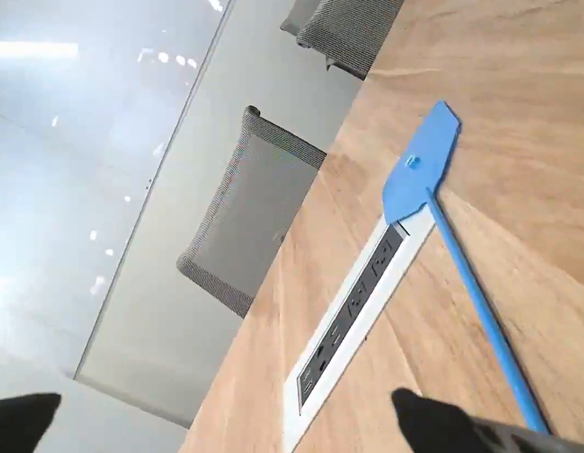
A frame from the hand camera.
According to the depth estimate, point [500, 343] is 0.25 m from the camera.
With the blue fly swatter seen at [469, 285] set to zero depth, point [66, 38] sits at 2.25 m.
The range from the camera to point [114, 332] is 2.97 m.
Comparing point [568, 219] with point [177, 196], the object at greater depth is point [177, 196].
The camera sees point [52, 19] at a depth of 2.53 m.
